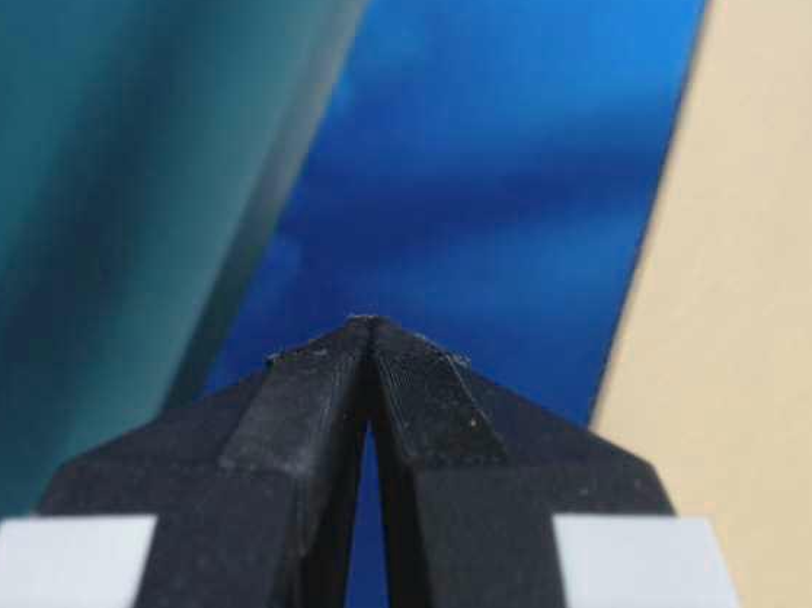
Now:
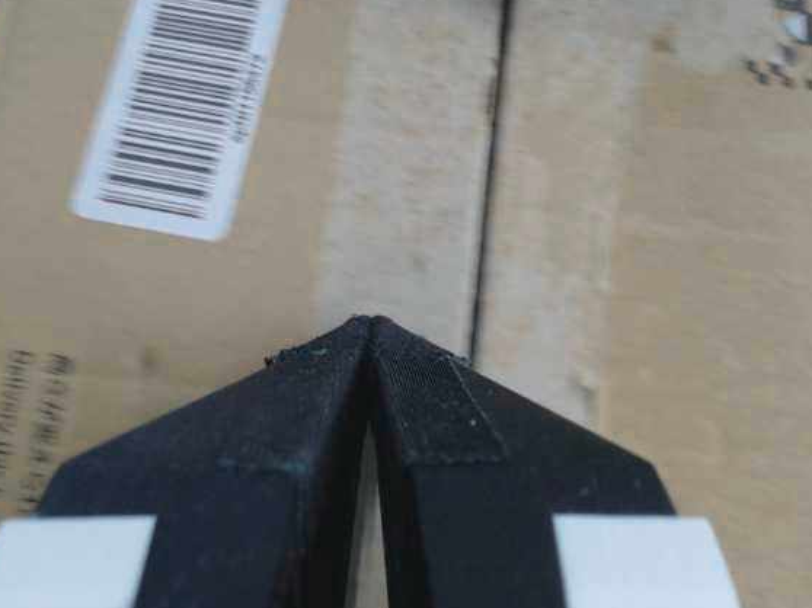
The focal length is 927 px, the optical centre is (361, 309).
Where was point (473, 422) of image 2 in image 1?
on the gripper
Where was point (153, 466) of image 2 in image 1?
on the gripper
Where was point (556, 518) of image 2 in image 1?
on the gripper
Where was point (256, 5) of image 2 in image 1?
out of view
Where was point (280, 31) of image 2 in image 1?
out of view
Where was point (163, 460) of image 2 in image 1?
on the gripper
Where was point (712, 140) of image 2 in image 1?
out of view
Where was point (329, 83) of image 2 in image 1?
out of view
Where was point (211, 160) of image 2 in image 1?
out of view
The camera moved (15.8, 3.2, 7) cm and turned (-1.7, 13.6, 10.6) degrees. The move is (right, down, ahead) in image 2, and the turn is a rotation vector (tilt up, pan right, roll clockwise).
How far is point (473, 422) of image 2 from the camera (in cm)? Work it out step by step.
Match in image 1: it moves with the camera, so can't triangulate
Depth by eye: about 9.3 cm
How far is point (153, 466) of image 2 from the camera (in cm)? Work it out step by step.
Match in image 1: it moves with the camera, so can't triangulate
Depth by eye: about 7.8 cm
